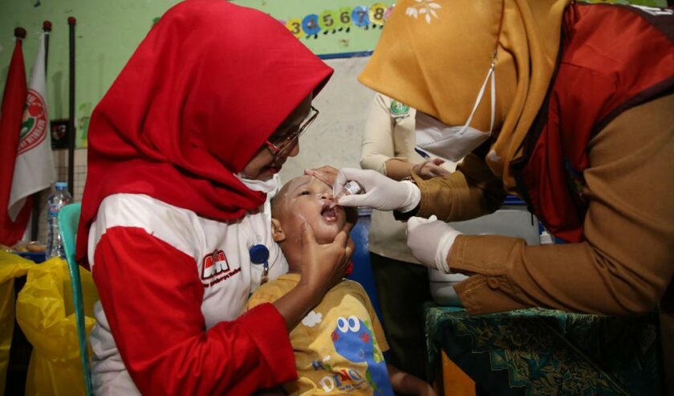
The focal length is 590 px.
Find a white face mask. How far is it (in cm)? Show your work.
Location: (455, 134)
Edge pixels: (424, 150), (495, 99)
Size in pixels = √((495 - 424)² + (150 - 99)²) = 87 px
Real size ≈ 12.9 cm
Distance = focal length · real size / size in pixels = 590 · 12.9 / 87 = 87.5 cm
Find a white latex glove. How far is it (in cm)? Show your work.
Location: (376, 191)
Edge pixels: (334, 183), (420, 199)
Size in pixels = √((420 - 334)² + (199 - 183)²) = 87 px
Real size ≈ 15.4 cm
Distance = focal length · real size / size in pixels = 590 · 15.4 / 87 = 104.4 cm
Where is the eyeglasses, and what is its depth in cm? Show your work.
Location: (291, 136)
Edge pixels: (272, 153), (318, 112)
Size in pixels = √((318 - 272)² + (153 - 112)²) = 62 px
Real size ≈ 9.7 cm
Distance = focal length · real size / size in pixels = 590 · 9.7 / 62 = 92.3 cm
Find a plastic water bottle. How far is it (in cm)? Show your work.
Location: (53, 219)
Edge pixels: (51, 257), (59, 181)
Size in pixels = √((59 - 51)² + (257 - 181)²) = 76 px
Real size ≈ 21.3 cm
Distance = focal length · real size / size in pixels = 590 · 21.3 / 76 = 165.4 cm
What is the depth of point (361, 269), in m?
1.520
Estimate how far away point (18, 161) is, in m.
1.820
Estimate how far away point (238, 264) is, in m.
0.906
